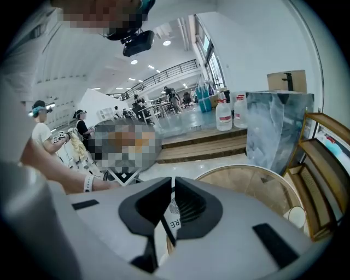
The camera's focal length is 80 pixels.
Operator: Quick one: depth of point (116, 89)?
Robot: About 5.97 metres.
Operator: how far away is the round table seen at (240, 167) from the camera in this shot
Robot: About 0.39 metres.
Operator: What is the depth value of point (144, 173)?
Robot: About 1.30 metres.
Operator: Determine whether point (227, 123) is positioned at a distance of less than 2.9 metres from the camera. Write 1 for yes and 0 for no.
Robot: 1
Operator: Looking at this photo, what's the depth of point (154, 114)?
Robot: About 2.71 metres.
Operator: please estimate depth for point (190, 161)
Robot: About 1.24 metres.
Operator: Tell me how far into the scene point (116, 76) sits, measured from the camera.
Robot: About 5.16 metres.
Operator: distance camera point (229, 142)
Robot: About 1.16 metres.
